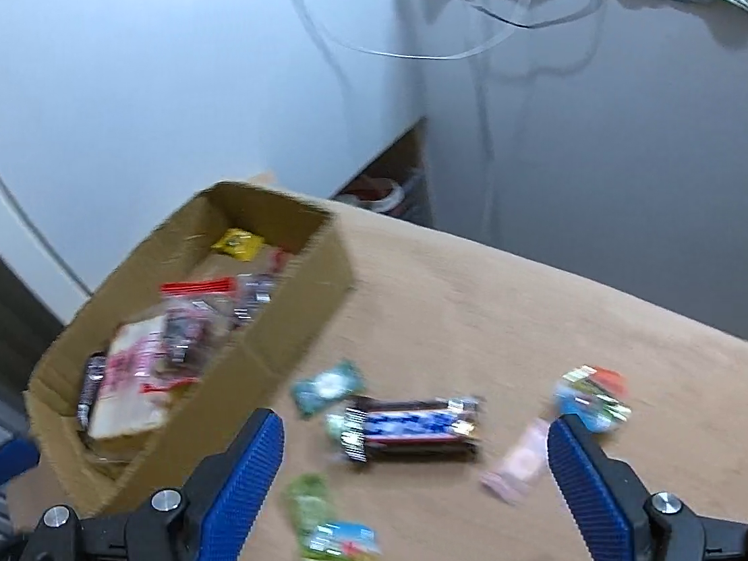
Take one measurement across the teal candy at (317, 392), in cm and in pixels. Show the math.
Real size ≈ 4.7 cm
Edges: (294, 403), (360, 373)
Size in the image = √((360 - 294)² + (403 - 373)²) = 72 px
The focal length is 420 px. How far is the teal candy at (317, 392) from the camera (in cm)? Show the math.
Depth = focal length × real size / size in the image = 420 × 4.7 / 72 = 27.4 cm
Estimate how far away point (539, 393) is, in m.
0.237
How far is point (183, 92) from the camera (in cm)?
34.5
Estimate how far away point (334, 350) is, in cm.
28.0
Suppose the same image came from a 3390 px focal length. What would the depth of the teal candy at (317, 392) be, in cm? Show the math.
Depth = focal length × real size / size in the image = 3390 × 4.7 / 72 = 221.3 cm
